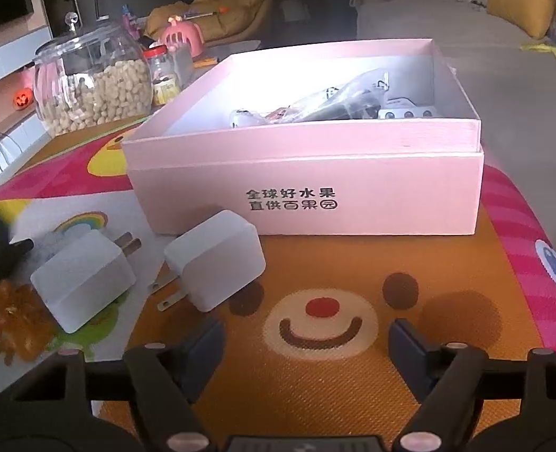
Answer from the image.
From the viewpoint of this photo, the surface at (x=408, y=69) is 32 cm away.
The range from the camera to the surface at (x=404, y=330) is 11 cm.
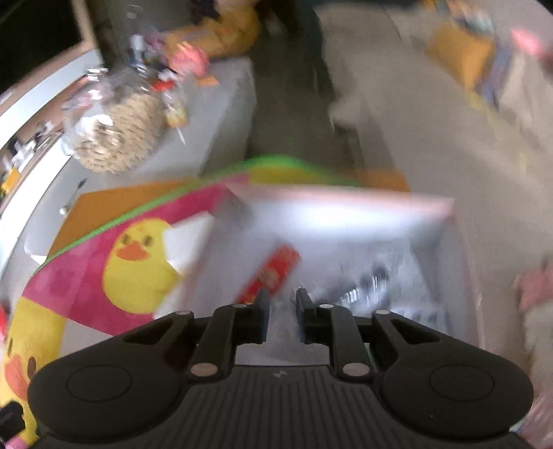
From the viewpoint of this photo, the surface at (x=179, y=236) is 24 cm away.
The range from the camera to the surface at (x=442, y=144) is 45 cm.
